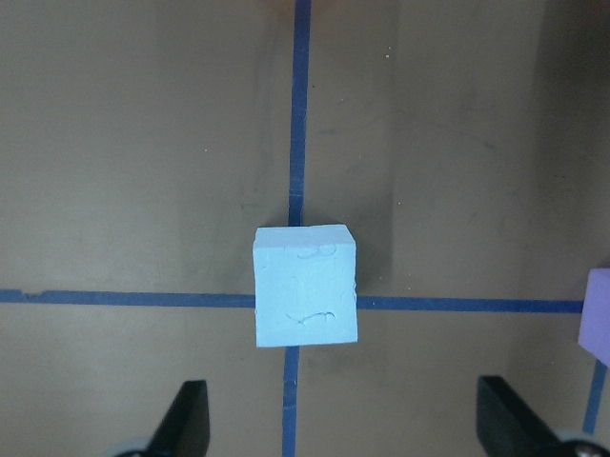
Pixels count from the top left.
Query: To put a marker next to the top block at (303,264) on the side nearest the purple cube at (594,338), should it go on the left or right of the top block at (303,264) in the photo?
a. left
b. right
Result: b.
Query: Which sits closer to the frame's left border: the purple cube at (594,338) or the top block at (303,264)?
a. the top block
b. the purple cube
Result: a.
